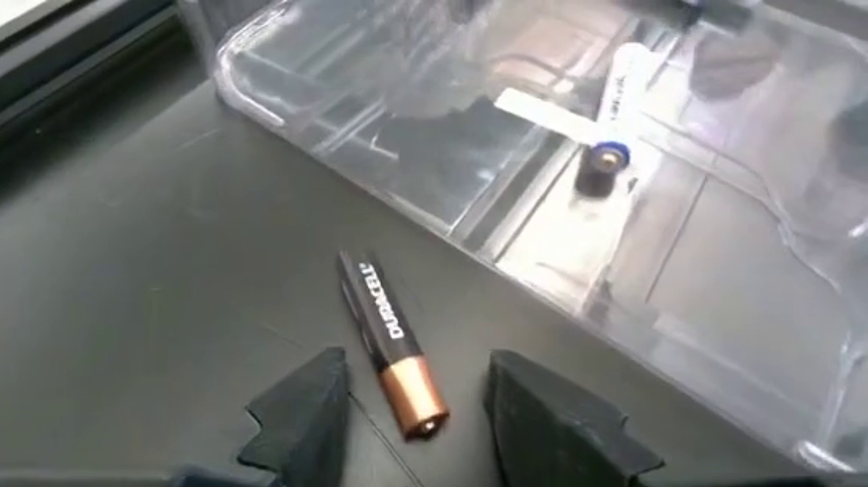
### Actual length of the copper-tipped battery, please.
45 mm

